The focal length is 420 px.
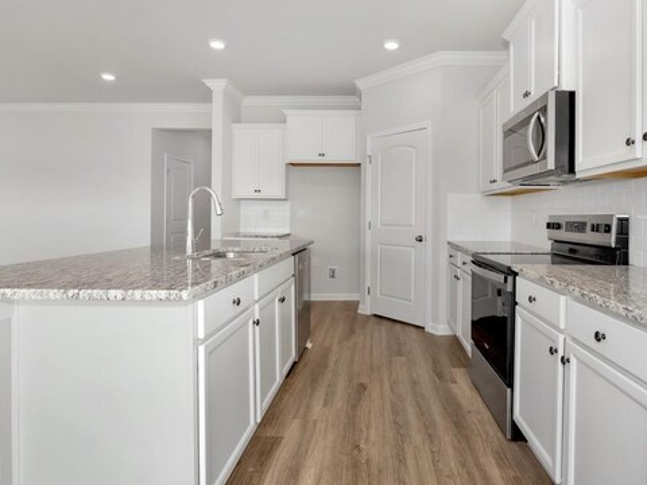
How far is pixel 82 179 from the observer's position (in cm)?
611

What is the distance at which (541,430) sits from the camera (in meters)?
1.55

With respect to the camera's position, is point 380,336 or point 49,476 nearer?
point 49,476

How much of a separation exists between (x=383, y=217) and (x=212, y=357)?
306cm

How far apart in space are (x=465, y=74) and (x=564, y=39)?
202cm

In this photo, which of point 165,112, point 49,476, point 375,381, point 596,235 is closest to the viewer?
point 49,476

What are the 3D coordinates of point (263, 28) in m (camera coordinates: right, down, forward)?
(-0.48, -1.75, 3.47)

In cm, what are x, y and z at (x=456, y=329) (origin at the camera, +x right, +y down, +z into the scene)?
(111, 72, 336)

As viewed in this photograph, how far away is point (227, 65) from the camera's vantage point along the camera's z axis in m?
4.32

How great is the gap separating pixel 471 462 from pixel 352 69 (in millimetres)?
3680

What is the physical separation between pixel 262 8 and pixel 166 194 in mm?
3868

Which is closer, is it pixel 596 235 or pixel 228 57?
pixel 596 235

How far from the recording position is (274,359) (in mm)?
2376

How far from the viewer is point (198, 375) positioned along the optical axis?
1375 millimetres

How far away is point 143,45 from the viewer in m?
3.94

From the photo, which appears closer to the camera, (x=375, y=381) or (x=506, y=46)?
(x=375, y=381)

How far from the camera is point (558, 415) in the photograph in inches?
54.4

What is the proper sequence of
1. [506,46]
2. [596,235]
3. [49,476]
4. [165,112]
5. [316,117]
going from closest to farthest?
[49,476], [596,235], [506,46], [316,117], [165,112]

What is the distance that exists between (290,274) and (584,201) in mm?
1864

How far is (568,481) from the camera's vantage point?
1319mm

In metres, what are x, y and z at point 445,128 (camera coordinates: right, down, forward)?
(1.15, -1.07, 3.82)

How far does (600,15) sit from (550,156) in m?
0.60

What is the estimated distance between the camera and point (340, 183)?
5352mm
